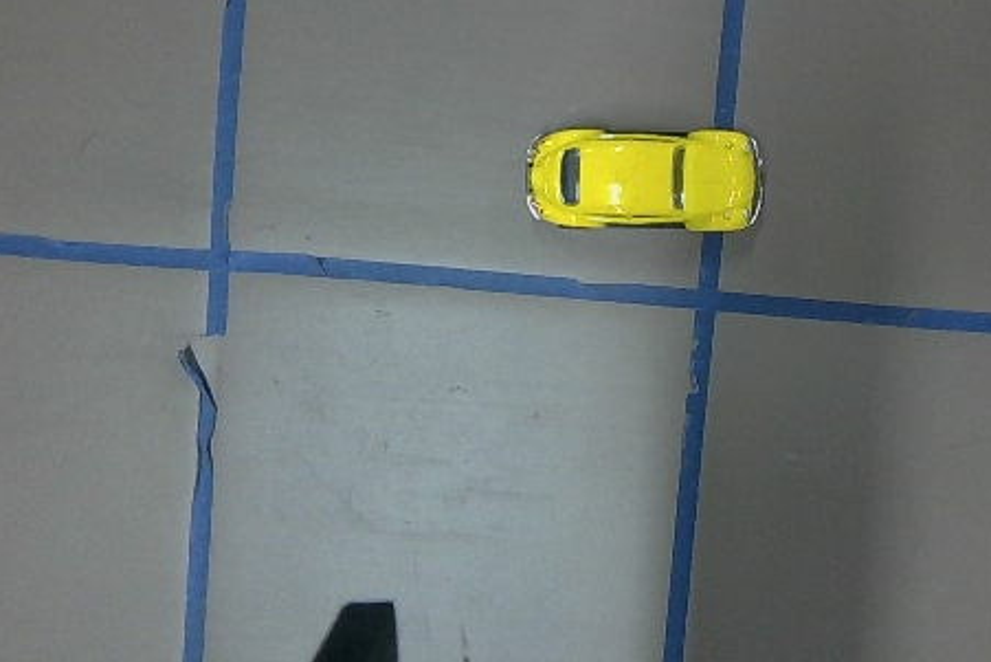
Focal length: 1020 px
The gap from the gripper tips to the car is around thirty-two centimetres.
